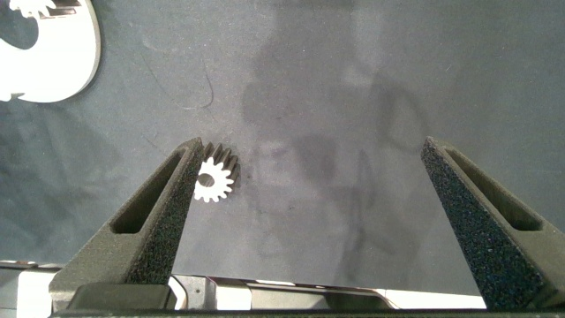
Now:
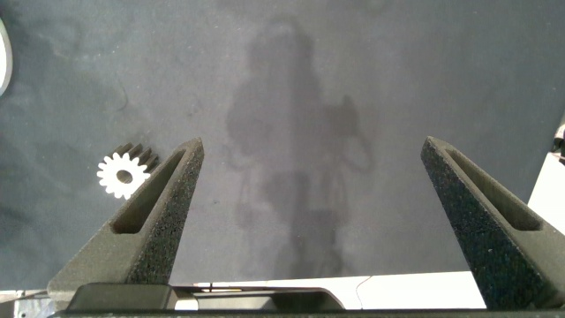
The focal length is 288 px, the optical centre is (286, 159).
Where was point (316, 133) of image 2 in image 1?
[413, 148]
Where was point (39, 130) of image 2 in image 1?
[120, 121]
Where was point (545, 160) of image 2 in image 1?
out of view
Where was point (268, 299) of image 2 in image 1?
[321, 297]
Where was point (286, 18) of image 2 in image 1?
[408, 16]
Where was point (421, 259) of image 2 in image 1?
hidden
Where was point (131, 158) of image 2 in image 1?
[216, 162]
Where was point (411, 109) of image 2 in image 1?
[532, 130]
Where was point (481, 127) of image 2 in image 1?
out of view
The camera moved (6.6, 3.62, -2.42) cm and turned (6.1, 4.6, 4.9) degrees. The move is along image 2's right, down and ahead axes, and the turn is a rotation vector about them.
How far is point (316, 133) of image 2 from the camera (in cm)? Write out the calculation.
In image 1: (413, 148)
Lens distortion: small
With the camera's turn undone = (413, 148) rotated by (-6.1, -4.6, -4.9) degrees = (386, 169)
Shift in x = 386 - 316 = 70 px
Pixels from centre = 386 - 286 = 100 px
Depth = (focal length * move right - pixels from centre * move ahead) / shift = (288 * 6.6 - 100 * (-2.42)) / 70 = (1900.8 - (-242)) / 70 = 2142.8 / 70 = 30.6 cm
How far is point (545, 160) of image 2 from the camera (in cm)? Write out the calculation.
In image 1: out of view, so can't triangulate
Depth by eye: about 32.8 cm
